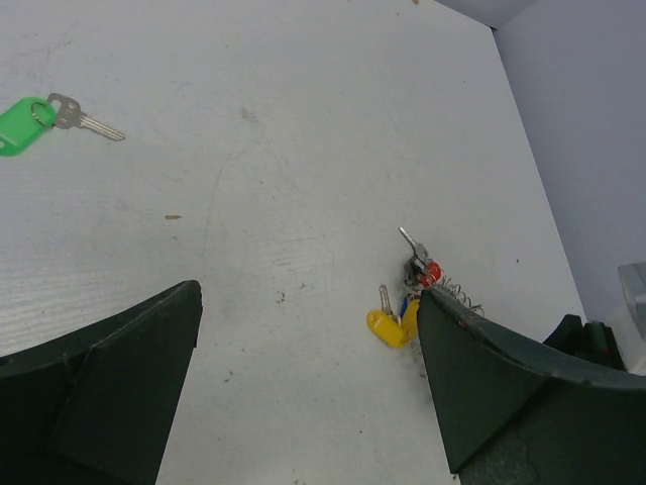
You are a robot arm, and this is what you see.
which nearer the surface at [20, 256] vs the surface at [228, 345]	The surface at [20, 256].
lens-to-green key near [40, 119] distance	0.268 meters.
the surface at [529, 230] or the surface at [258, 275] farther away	The surface at [529, 230].
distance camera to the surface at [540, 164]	0.803 meters.
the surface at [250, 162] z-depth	0.366 meters.
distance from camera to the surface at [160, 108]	0.325 meters.
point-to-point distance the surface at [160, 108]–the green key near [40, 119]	0.087 meters.
